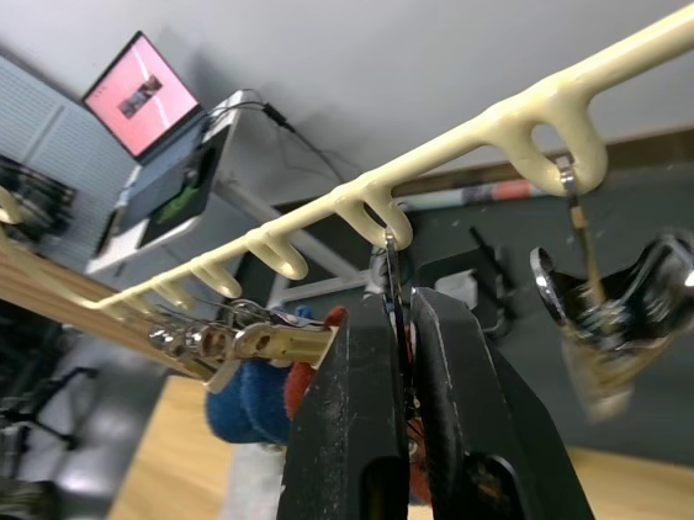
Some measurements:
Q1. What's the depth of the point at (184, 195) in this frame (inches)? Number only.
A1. 42.2

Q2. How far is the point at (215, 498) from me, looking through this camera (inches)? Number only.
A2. 18.9

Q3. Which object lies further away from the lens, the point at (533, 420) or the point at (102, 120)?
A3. point at (102, 120)

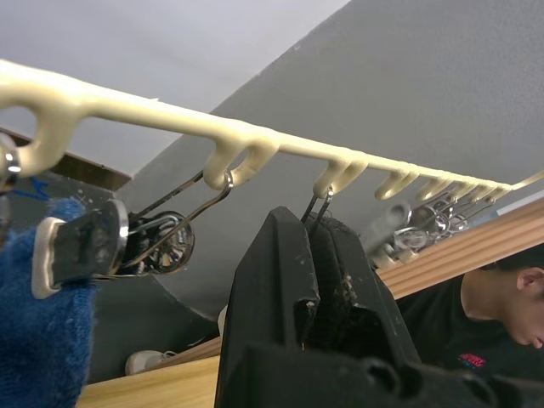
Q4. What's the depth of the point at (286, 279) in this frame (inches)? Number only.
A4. 2.6

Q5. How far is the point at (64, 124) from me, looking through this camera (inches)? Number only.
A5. 2.6

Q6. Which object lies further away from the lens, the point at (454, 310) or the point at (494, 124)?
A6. point at (454, 310)

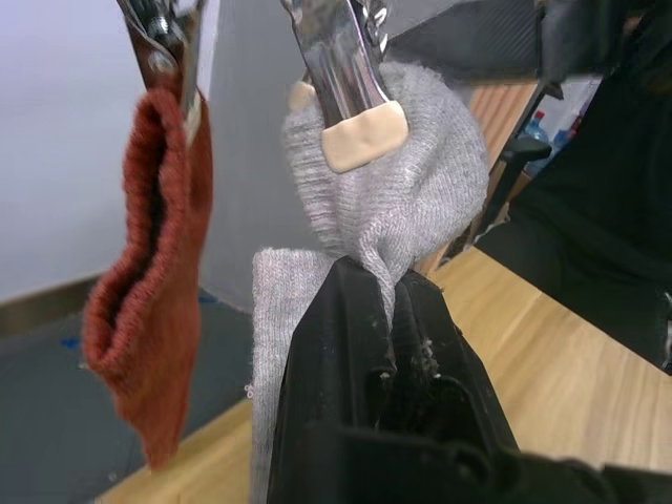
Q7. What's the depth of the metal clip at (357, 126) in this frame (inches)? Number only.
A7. 3.8

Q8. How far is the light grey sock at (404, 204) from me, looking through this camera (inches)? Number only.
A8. 3.5

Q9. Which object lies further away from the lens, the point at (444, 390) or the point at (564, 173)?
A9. point at (564, 173)

